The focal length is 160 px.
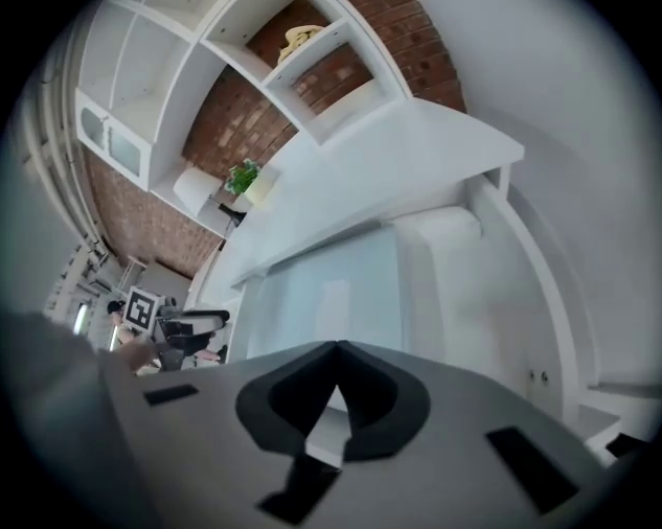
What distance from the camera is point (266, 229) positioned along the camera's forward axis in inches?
15.28

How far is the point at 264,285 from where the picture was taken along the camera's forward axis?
14.54 inches

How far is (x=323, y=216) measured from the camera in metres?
0.23

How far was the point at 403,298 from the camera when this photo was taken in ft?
0.55

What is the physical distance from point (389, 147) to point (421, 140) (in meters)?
0.05

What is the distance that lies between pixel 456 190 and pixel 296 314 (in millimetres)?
303

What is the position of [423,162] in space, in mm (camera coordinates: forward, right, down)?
(149, 107, -120)

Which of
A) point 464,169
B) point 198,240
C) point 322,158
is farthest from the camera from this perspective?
point 198,240

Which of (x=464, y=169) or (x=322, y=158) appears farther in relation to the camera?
(x=322, y=158)

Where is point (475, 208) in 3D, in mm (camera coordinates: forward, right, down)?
(150, 181, -71)

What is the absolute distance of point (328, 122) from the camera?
0.47m

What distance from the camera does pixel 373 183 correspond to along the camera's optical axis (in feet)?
0.62

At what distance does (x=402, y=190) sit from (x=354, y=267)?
0.394 ft

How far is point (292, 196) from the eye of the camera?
1.247 ft

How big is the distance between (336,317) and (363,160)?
25.6cm

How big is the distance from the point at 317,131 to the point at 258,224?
1.188ft

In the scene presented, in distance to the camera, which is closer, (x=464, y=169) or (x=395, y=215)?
(x=464, y=169)

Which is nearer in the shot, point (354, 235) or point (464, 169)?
point (464, 169)

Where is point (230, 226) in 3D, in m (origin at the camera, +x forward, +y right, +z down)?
(0.825, -0.585, -0.222)

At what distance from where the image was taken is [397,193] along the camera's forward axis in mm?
154

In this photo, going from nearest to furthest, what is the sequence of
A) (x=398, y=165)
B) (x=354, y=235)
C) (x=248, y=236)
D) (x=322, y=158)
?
(x=398, y=165) < (x=354, y=235) < (x=322, y=158) < (x=248, y=236)

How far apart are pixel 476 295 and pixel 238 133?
3.305 ft

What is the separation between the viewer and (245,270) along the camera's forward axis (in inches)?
14.02
